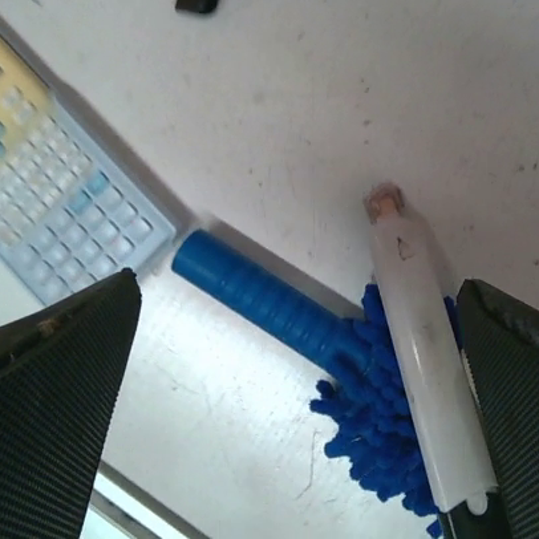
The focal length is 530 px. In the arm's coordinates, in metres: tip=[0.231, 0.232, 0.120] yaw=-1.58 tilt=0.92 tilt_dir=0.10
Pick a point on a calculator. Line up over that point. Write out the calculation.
Calculator: at (44, 193)
Going straight down, the gripper lands at: (331, 269)
Offset right in the image ≈ -0.141 m
Offset up in the image ≈ 0.036 m
Image right, in the arm's axes = (cos(yaw), sin(yaw)) = (cos(-1.58), sin(-1.58)) = (-0.009, -1.000)
Image up, in the arm's axes = (-sin(yaw), cos(yaw)) = (1.000, -0.009)
Move = offset right * image right + offset up * image up = -0.141 * (-0.009, -1.000) + 0.036 * (1.000, -0.009) = (0.037, 0.141) m
Goal = tip + move = (0.231, 0.232) + (0.037, 0.141) = (0.268, 0.373) m
Distance to move = sqrt(0.037^2 + 0.141^2) = 0.146 m
Already lined up (within 0.02 m)? 0.146 >= 0.02, so no
